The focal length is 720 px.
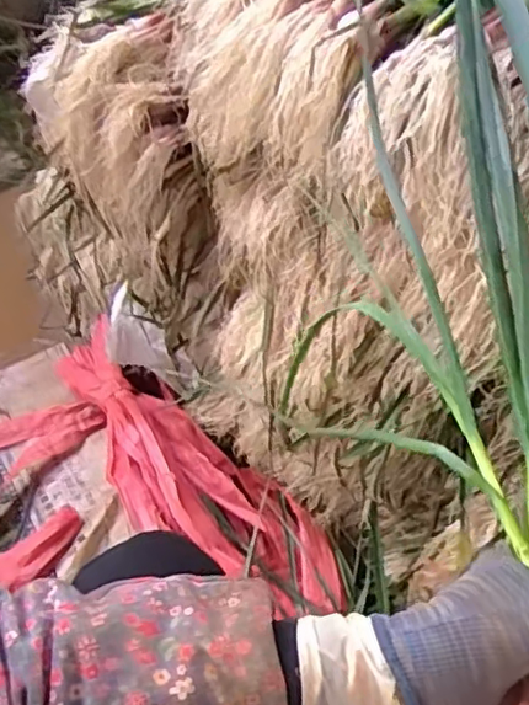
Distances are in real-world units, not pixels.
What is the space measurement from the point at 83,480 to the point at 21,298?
56.0 cm

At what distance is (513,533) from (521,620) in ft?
0.19

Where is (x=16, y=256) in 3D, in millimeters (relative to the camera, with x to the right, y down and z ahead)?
(-510, -196, 1474)

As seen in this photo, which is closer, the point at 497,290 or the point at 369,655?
the point at 369,655

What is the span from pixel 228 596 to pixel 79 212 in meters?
0.89

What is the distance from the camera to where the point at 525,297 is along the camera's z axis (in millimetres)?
401

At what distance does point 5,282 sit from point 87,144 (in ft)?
2.48

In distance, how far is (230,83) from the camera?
2.277 feet

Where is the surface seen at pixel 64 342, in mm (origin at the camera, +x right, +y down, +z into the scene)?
(-368, -18, 1311)

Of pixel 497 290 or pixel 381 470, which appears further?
pixel 381 470

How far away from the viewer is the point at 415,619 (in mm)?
339

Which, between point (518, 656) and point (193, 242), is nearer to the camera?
point (518, 656)

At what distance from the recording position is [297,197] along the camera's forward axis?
69.0 centimetres

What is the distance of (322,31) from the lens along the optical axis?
1.983 feet

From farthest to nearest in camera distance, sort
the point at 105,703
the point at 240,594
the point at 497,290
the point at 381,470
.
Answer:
the point at 381,470 → the point at 497,290 → the point at 240,594 → the point at 105,703

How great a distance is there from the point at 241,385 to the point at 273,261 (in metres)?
0.16

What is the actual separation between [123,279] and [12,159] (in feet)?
2.76

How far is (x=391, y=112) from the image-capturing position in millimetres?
554

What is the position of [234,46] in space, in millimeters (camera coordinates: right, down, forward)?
(-29, -276, 678)

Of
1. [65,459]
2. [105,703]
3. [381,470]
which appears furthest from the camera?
[65,459]

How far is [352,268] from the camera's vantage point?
2.097 ft

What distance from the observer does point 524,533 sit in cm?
37.5

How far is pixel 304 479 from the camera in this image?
0.84m
